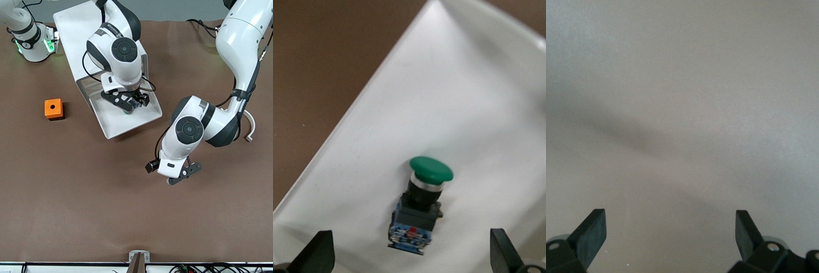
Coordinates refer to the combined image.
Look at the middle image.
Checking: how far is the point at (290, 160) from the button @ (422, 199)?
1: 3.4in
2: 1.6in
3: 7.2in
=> 3
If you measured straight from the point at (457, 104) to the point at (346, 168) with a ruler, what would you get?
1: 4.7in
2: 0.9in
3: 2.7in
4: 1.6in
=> 1
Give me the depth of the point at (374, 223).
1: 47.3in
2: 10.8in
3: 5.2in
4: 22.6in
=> 2
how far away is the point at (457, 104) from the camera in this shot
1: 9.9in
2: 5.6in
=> 1
